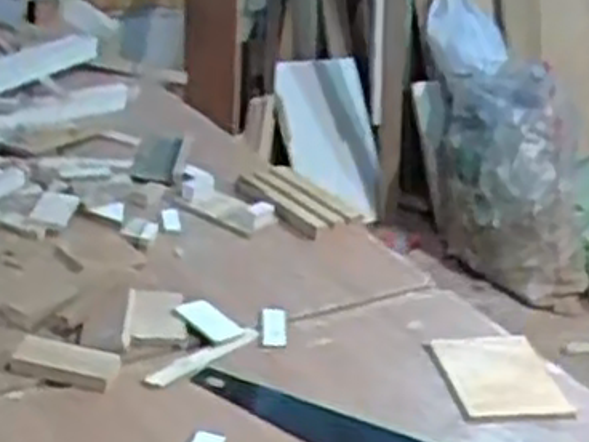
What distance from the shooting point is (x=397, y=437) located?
98.0cm

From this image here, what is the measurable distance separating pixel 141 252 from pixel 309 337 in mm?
245

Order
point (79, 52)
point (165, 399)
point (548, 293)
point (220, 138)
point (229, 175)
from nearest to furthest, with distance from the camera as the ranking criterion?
point (165, 399) < point (229, 175) < point (220, 138) < point (79, 52) < point (548, 293)

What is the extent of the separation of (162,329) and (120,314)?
0.049 m

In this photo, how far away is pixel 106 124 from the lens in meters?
1.599

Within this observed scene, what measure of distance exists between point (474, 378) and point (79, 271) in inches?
18.10

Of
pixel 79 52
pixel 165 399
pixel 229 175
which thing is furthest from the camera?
pixel 79 52

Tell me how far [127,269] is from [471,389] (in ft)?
1.361

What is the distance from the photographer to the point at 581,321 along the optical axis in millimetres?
2762

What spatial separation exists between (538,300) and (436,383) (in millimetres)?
1871

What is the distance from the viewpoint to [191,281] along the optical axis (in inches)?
48.10

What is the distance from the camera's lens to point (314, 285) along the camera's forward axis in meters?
1.238

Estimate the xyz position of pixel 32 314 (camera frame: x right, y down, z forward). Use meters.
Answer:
(-0.271, 0.097, 1.105)

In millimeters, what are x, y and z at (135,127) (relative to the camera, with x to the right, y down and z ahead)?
(-238, -139, 1603)

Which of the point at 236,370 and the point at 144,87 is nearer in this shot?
the point at 236,370

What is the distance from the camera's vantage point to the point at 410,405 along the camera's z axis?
101.7 cm

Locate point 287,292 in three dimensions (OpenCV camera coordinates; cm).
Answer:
(-0.8, 8.2, 121.5)

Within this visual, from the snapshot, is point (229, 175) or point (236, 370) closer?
point (236, 370)

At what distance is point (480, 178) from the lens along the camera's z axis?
295.1cm

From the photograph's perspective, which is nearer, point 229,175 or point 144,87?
point 229,175

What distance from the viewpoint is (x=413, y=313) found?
116.8cm

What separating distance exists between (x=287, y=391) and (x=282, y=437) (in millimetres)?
83

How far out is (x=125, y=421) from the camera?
37.97 inches
